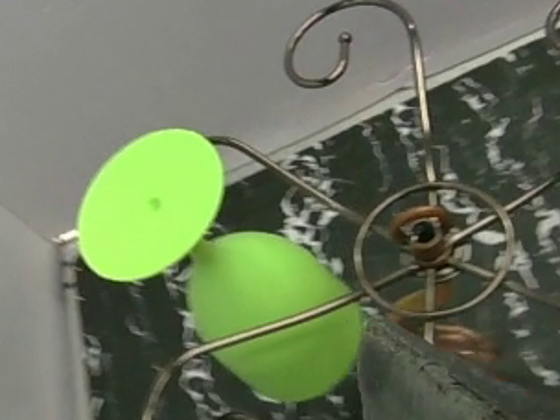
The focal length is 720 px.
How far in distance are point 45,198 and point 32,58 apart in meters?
0.18

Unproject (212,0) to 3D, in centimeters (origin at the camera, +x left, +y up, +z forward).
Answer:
(5.9, 18.0, 62.7)

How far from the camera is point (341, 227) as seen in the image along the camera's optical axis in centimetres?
67.8

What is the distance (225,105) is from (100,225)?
0.42 m

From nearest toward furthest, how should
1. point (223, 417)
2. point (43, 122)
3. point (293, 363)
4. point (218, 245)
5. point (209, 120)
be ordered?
point (218, 245), point (293, 363), point (223, 417), point (43, 122), point (209, 120)

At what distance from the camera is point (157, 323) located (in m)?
0.69

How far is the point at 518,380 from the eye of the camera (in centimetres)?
55.8

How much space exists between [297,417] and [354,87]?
0.33m

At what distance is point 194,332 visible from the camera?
2.208 ft

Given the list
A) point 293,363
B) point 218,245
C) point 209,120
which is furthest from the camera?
point 209,120

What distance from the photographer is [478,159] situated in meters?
0.67

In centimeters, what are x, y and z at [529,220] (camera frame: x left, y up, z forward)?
(-19.8, -0.9, 62.1)

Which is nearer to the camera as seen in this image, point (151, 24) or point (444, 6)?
point (151, 24)

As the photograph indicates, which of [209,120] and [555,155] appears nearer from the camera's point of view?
[555,155]

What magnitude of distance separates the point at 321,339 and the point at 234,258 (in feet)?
0.23

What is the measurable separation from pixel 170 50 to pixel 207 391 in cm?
30.8

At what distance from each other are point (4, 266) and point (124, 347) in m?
0.14

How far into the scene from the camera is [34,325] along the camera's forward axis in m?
0.70

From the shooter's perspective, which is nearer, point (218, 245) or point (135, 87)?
point (218, 245)

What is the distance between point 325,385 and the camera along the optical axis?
16.34 inches

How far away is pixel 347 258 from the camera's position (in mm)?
659

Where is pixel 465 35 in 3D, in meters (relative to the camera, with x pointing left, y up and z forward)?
(-0.171, 0.164, 0.727)

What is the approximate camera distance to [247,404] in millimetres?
617
